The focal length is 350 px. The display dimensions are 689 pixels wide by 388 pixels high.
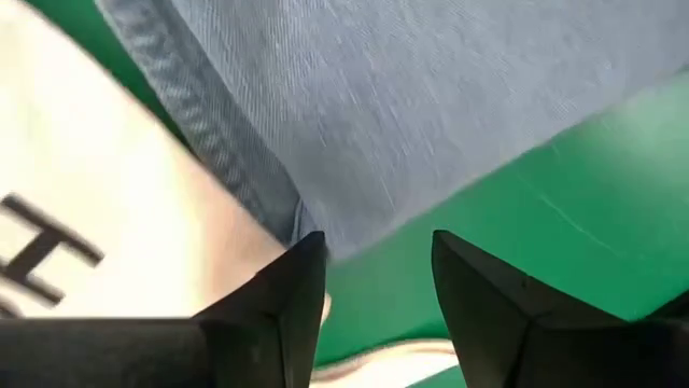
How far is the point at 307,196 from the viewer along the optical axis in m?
0.135

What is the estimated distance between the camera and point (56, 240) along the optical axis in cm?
10.5

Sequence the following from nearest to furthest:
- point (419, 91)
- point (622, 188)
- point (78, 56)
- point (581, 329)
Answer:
point (581, 329) → point (78, 56) → point (419, 91) → point (622, 188)

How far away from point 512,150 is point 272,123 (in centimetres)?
11.3

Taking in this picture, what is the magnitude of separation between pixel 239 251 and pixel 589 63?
179 millimetres

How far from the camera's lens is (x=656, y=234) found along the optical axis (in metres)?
0.233

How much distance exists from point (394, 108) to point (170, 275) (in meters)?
0.101

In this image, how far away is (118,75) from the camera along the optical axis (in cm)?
10.1

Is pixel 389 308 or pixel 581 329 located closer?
pixel 581 329

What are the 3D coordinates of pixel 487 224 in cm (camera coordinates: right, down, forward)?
(7.3, 1.6, 17.5)

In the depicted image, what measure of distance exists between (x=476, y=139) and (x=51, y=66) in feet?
0.500

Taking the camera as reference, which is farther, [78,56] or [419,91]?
[419,91]

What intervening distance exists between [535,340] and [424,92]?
0.105 m

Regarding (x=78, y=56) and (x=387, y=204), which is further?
(x=387, y=204)

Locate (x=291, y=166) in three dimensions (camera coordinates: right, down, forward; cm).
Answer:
(-1.9, -1.0, 13.0)

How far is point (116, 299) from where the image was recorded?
0.114 m

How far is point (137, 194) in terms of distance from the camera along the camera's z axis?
0.359ft

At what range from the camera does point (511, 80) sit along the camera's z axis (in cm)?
15.2

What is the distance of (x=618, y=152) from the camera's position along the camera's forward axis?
19.5 centimetres

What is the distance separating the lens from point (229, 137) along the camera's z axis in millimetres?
118

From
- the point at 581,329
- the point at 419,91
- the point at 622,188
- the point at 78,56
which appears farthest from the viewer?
the point at 622,188

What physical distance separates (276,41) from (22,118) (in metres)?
0.075

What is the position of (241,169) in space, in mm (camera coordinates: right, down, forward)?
(-34, -8, 121)
